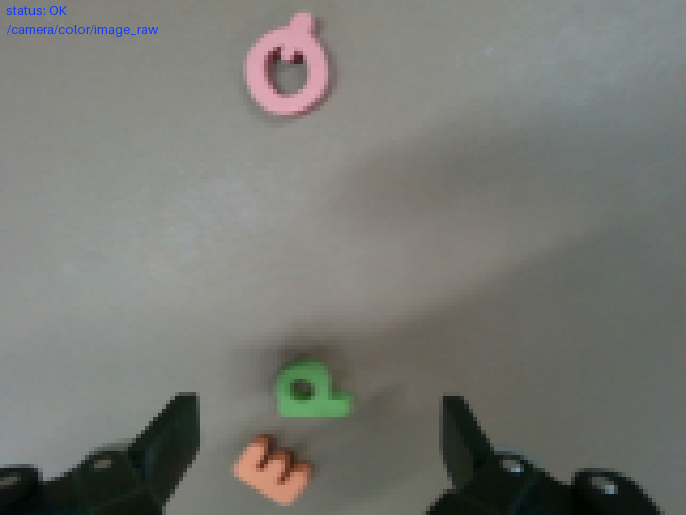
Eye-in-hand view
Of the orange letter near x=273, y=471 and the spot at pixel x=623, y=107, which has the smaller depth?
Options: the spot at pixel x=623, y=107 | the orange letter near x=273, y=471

the spot at pixel x=623, y=107

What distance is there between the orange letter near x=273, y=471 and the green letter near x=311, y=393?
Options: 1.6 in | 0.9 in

1.6 in

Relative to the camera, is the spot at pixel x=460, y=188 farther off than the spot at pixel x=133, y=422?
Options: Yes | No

No

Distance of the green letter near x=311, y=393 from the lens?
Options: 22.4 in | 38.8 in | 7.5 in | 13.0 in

7.5 in

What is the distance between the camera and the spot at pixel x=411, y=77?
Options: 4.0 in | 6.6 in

6.6 in

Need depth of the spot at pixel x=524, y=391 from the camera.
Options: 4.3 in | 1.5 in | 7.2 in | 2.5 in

7.2 in

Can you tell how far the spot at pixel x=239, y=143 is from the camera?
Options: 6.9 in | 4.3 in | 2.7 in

6.9 in

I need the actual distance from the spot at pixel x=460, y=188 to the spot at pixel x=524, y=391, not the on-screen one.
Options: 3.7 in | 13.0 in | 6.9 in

3.7 in

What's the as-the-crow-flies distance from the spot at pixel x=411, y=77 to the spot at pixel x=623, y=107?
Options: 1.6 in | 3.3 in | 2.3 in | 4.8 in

3.3 in

